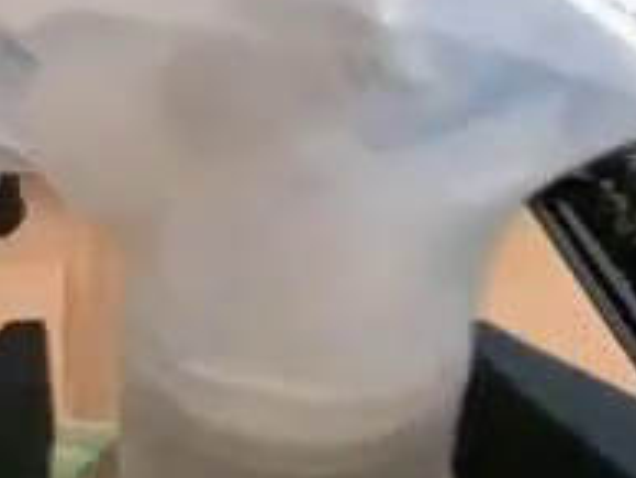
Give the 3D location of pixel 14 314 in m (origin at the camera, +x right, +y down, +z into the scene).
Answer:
(-0.127, 0.032, 0.433)

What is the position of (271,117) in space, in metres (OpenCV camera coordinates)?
(-0.004, -0.010, 0.086)

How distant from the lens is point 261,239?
9.1cm

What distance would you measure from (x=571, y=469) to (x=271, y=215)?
0.03 metres

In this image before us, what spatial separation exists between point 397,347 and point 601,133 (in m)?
0.02

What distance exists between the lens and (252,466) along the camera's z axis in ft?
0.32

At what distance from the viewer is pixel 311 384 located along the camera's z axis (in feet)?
0.31

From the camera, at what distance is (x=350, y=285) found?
0.09 m

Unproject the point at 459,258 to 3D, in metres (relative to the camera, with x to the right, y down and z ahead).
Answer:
(0.011, 0.002, 0.092)

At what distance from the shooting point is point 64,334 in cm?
42.6

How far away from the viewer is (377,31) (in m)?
0.08

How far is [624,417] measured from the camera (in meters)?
0.09

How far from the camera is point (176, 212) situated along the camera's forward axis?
0.302ft

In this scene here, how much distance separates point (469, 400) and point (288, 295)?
0.066 feet

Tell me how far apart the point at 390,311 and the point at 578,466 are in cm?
1.9

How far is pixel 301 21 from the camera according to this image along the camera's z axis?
0.08 meters
